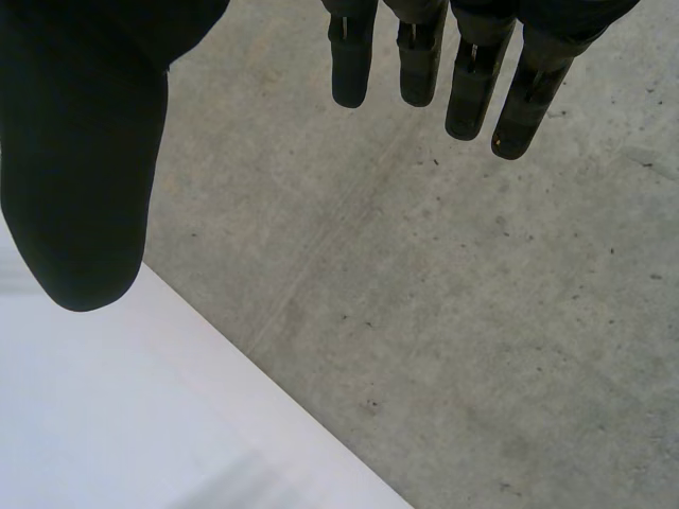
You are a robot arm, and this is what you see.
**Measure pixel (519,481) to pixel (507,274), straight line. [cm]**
approx 27.7 cm

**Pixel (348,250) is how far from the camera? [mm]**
I'd estimate 656 mm.

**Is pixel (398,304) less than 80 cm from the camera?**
Yes.

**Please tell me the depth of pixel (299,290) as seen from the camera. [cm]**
Estimated at 67.5 cm.

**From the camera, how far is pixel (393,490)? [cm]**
Maybe 59.7 cm.

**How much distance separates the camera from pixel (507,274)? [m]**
0.580 m, roughly.

